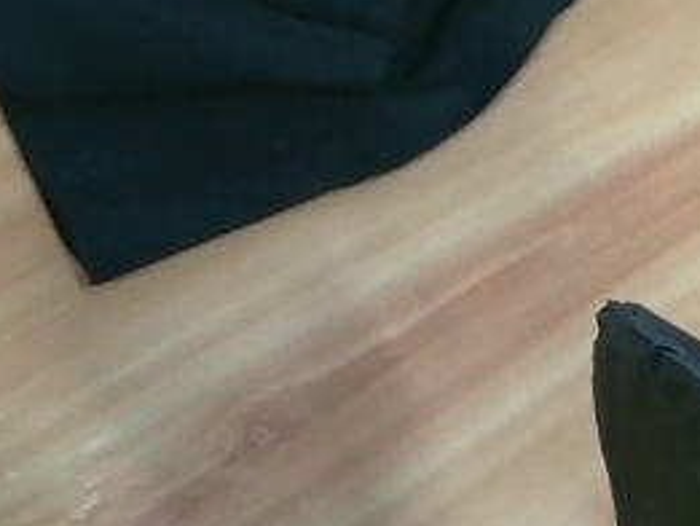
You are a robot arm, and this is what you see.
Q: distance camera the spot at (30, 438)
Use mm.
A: 191
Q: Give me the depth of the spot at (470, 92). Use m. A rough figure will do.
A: 0.22
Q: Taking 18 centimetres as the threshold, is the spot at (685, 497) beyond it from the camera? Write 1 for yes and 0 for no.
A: 0
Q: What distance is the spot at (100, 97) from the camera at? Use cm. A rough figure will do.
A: 20
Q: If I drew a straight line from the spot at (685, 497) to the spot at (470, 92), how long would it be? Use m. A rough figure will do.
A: 0.12
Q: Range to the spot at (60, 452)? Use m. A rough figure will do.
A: 0.19
